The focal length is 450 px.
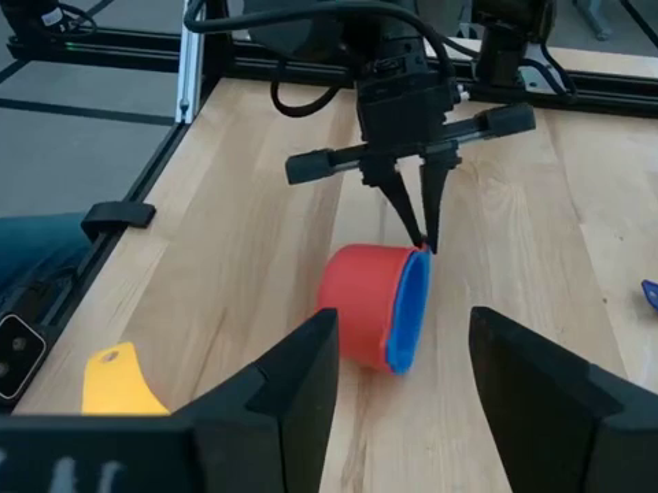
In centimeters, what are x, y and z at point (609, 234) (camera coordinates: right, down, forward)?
(26.5, -1.1, 39.9)

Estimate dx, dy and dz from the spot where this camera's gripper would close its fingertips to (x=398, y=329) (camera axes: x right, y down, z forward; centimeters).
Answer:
(2.8, 3.5, 18.0)

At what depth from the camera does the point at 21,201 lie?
1.614m

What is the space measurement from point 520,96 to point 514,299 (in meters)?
0.308

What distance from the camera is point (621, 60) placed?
1.991 ft

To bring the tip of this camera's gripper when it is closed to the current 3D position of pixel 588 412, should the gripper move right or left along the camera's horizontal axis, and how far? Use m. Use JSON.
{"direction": "right", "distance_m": 0.017}

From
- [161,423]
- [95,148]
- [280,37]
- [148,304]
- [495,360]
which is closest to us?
[161,423]

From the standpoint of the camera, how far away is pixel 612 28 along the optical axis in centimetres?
259.0

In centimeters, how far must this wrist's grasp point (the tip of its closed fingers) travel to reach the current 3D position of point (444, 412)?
21.5

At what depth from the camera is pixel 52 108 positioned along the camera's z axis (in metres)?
2.016

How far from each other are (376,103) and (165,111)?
193.5 centimetres

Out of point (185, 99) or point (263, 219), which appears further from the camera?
point (185, 99)

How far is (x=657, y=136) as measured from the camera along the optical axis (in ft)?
1.656

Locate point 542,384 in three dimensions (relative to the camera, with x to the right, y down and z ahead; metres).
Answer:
(0.034, 0.022, 0.068)

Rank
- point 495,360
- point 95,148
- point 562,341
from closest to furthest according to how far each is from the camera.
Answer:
point 495,360
point 562,341
point 95,148

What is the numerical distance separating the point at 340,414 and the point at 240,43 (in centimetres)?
51.0

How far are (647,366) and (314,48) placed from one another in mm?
325

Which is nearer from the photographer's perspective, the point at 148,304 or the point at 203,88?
the point at 148,304

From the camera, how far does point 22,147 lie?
72.05 inches

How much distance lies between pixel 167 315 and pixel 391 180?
199mm

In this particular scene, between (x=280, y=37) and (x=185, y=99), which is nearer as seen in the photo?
(x=280, y=37)

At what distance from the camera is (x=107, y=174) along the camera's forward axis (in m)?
1.710

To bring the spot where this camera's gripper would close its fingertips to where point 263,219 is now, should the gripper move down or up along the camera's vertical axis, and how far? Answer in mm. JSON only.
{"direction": "up", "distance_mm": 44}

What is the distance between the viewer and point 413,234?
1.126ft

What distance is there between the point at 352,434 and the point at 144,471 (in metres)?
0.270

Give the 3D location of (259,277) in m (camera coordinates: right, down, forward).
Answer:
(-0.056, 0.025, 0.371)

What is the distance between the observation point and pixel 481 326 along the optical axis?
0.094m
